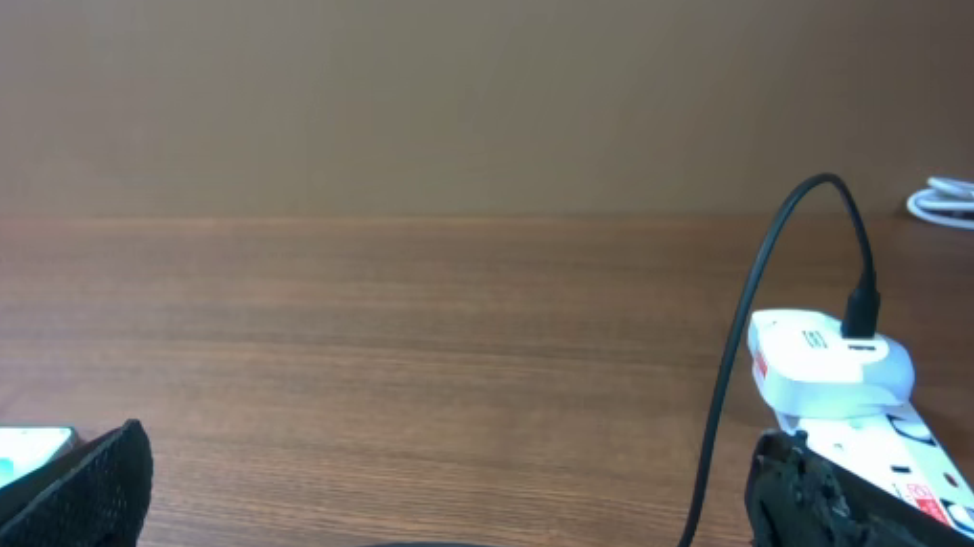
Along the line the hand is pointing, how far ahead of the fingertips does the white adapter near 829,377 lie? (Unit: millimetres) About 174mm, forward only.
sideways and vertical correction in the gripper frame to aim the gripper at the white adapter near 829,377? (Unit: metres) The gripper should go 0.184m to the right and 0.118m down.
